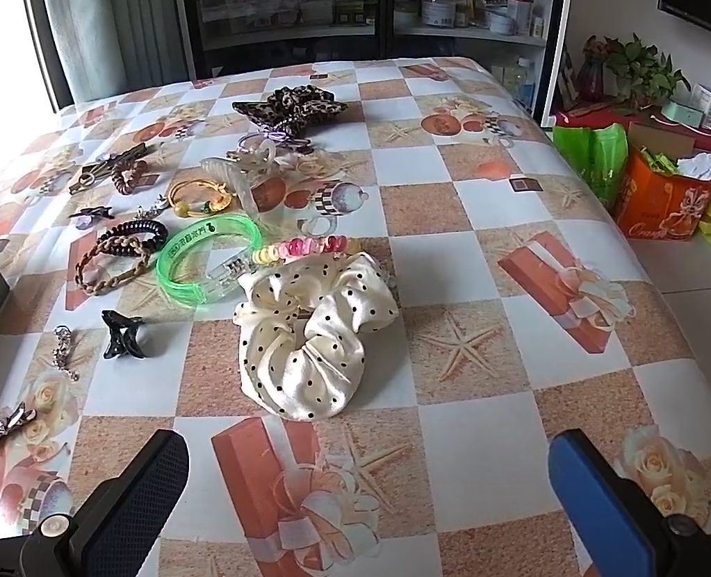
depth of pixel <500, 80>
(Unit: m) It's about 1.043 meters away.
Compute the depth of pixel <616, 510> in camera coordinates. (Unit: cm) 6.6 centimeters.
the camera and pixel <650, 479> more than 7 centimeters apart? yep
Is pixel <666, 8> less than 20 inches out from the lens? nope
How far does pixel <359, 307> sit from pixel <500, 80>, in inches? approx 43.1 inches
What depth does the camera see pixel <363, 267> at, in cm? Maybe 22.9 centimeters.
